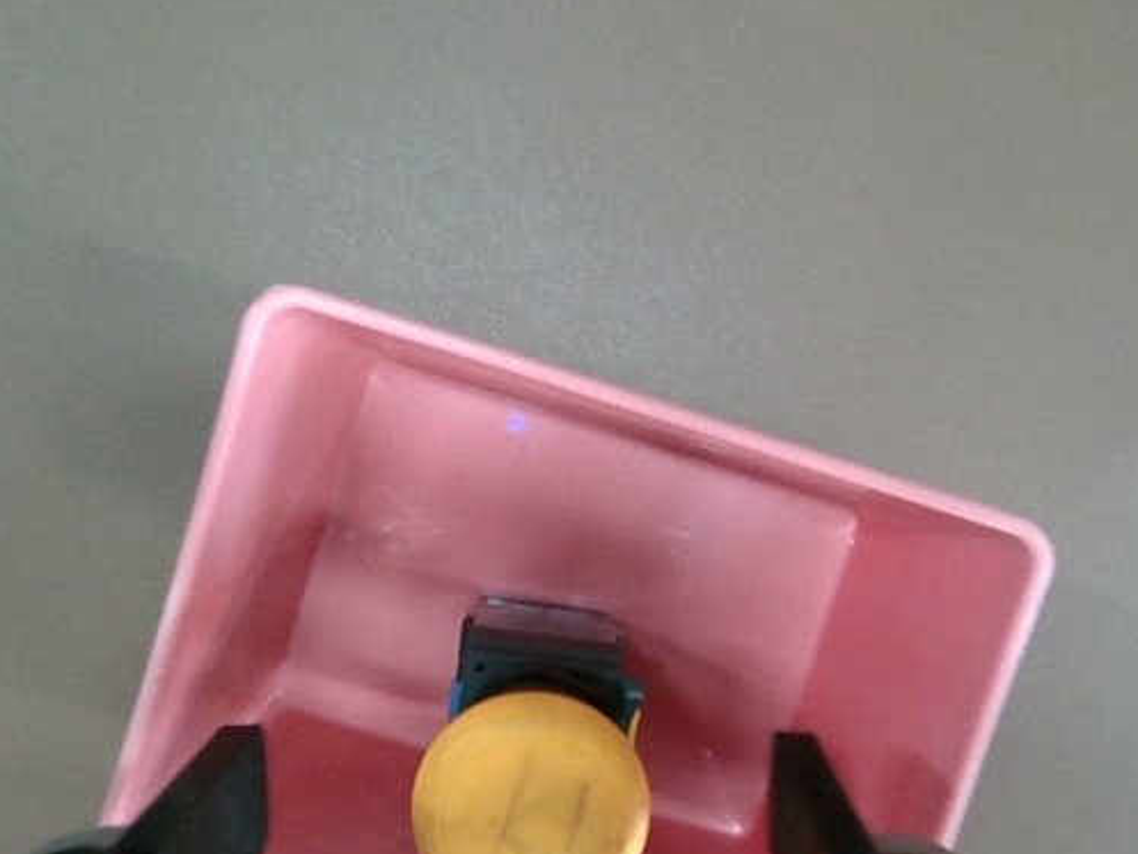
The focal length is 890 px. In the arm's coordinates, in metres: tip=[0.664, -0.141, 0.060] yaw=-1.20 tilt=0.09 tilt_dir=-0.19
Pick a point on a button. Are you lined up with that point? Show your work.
Button: pixel (527, 809)
Where the gripper would land: (526, 756)
Error right in the image ≈ 0.000 m
Error up in the image ≈ -0.001 m
Image right, in the arm's axes = (cos(yaw), sin(yaw)) = (cos(-1.20), sin(-1.20)) = (0.362, -0.932)
Image up, in the arm's axes = (-sin(yaw), cos(yaw)) = (0.932, 0.362)
Move = error right × image right + error up × image up = 0.000 × (0.362, -0.932) + (-0.001) × (0.932, 0.362) = (-0.001, 0.000) m
Goal = tip + move = (0.664, -0.141) + (-0.001, 0.000) = (0.663, -0.141) m
Length of the move = √((-0.001)² + 0.000²) = 0.001 m
Lined up (within 0.02 m)? 0.001 < 0.02, so yes
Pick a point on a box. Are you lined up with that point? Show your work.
Box: pixel (601, 500)
Where the gripper would land: (526, 756)
Error right in the image ≈ 0.019 m
Error up in the image ≈ 0.040 m
Image right, in the arm's axes = (cos(yaw), sin(yaw)) = (cos(-1.20), sin(-1.20)) = (0.362, -0.932)
Image up, in the arm's axes = (-sin(yaw), cos(yaw)) = (0.932, 0.362)
Move = error right × image right + error up × image up = 0.019 × (0.362, -0.932) + 0.040 × (0.932, 0.362) = (0.044, -0.003) m
Goal = tip + move = (0.664, -0.141) + (0.044, -0.003) = (0.708, -0.144) m
Length of the move = √(0.044² + (-0.003)²) = 0.044 m
Lined up (within 0.02 m)? 0.044 ≥ 0.02, so no
